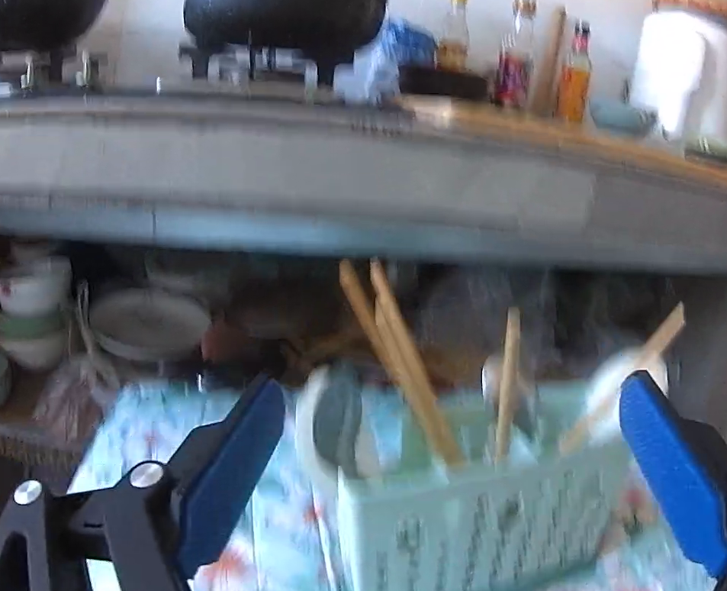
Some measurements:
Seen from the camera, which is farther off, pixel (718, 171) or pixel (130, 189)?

Pixel (718, 171).

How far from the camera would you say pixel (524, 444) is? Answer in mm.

About 270 mm.

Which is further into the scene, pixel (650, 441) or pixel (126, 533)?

Pixel (650, 441).

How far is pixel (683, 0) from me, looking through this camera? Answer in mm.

About 583 mm.

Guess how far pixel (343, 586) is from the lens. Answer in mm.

About 276 mm.

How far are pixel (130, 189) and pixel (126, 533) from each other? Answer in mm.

About 304 mm.

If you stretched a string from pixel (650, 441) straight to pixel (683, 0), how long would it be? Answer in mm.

About 912 mm.

